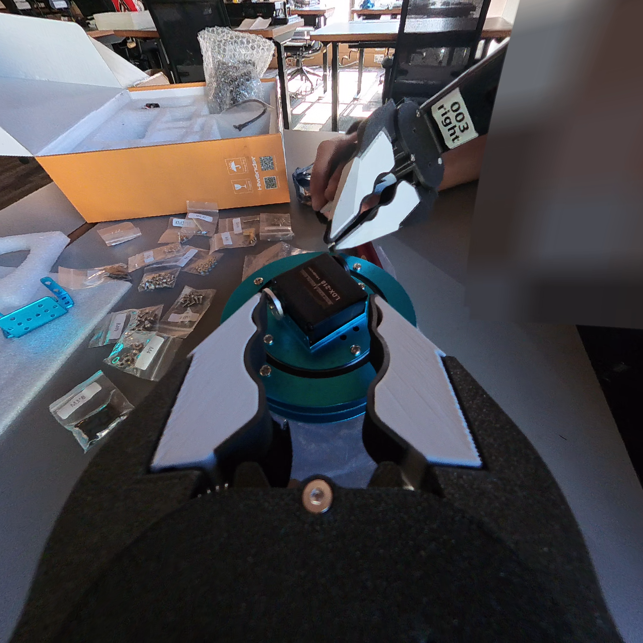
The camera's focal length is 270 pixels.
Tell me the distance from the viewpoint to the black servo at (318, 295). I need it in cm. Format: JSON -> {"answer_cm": 14.6}
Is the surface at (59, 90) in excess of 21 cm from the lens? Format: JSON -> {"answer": true}
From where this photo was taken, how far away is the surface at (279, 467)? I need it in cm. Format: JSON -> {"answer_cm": 18.2}
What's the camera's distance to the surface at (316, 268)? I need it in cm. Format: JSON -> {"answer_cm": 15.7}
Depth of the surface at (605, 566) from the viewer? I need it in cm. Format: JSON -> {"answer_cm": 15.0}
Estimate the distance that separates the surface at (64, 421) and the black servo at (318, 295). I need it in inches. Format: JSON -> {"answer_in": 8.6}
